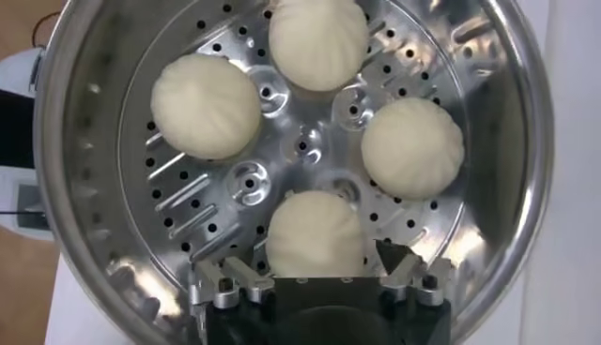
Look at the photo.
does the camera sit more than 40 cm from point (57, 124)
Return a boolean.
False
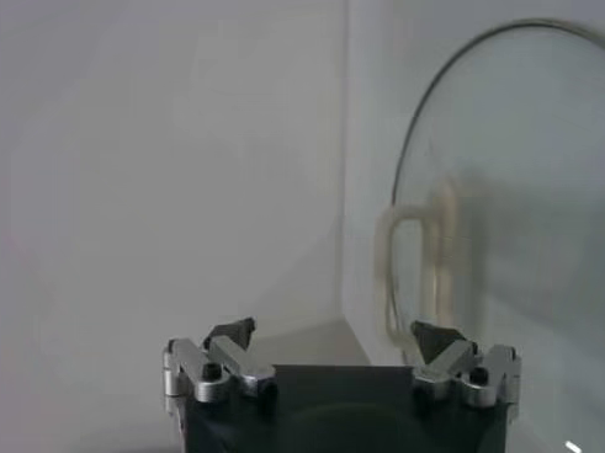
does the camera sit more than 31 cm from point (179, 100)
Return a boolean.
True
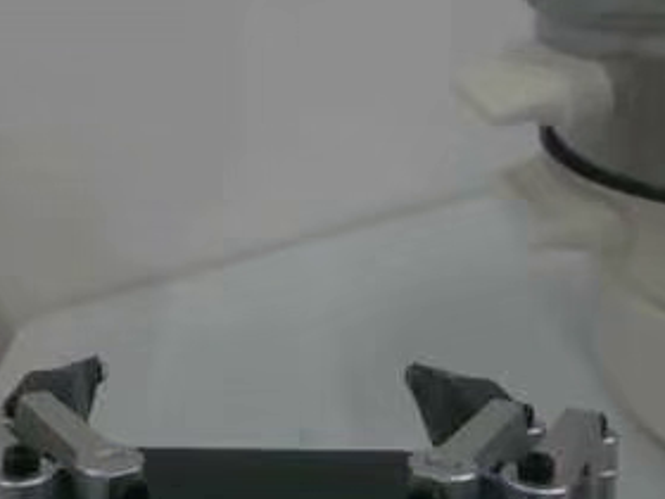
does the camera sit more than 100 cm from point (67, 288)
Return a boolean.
False
